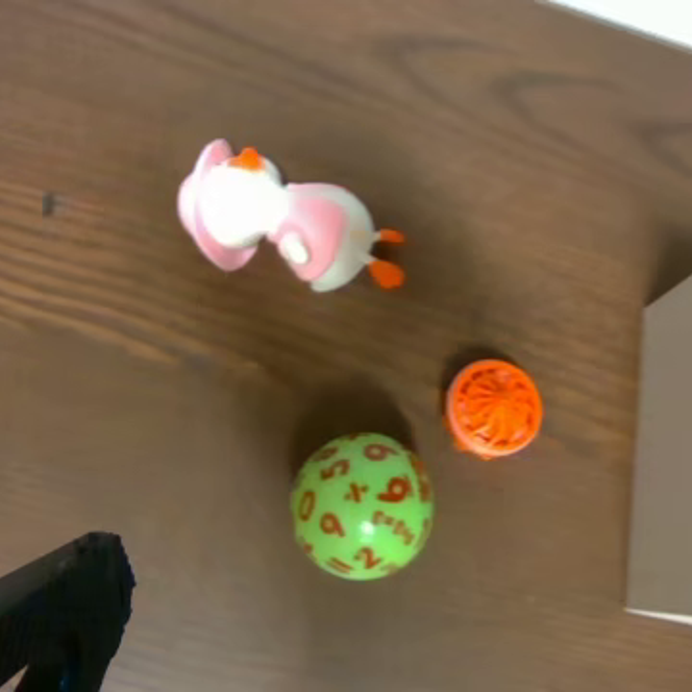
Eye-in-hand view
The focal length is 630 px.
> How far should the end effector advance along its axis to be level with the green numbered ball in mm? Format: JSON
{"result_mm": 140}
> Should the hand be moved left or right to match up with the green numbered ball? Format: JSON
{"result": "left"}
